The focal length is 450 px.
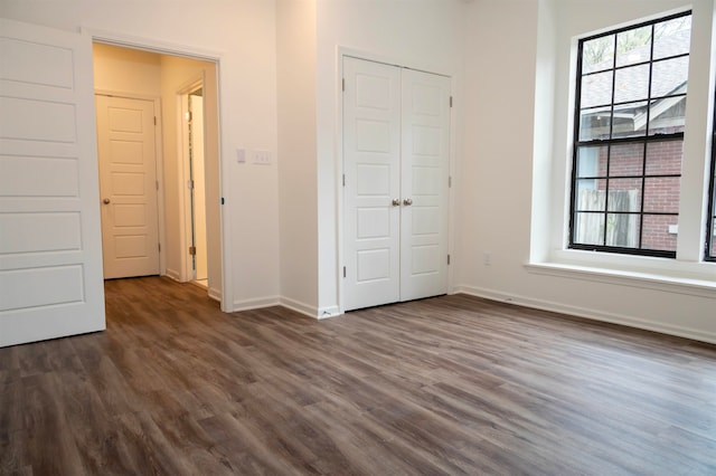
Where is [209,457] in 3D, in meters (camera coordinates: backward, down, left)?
(-1.81, 0.88, 0.59)

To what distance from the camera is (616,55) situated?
407 cm

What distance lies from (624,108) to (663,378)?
8.13 feet

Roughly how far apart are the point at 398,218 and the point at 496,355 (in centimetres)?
180

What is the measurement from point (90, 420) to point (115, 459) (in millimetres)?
436

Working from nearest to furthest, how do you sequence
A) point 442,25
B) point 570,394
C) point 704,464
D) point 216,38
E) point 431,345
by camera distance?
point 704,464 < point 570,394 < point 431,345 < point 216,38 < point 442,25

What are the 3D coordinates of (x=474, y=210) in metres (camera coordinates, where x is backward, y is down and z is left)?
(-4.87, -0.29, -1.25)

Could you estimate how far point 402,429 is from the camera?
2021 millimetres

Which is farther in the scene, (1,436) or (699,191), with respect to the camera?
(699,191)

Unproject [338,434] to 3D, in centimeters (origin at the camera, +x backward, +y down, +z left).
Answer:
(-199, 86, 9)

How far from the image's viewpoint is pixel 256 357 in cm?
297

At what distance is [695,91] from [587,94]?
2.97 feet

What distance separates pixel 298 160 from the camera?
4055 mm

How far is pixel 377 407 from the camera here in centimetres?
225

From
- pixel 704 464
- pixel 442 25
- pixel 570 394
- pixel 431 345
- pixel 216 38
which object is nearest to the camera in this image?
pixel 704 464

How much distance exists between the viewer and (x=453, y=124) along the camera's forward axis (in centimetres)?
480

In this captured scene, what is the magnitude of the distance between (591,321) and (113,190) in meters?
5.53

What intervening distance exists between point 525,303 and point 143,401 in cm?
346

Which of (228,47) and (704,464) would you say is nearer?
(704,464)

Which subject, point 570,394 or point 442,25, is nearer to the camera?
point 570,394

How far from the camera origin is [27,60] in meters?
3.06

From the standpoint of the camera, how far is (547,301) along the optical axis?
4258mm

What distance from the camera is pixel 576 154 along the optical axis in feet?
14.3
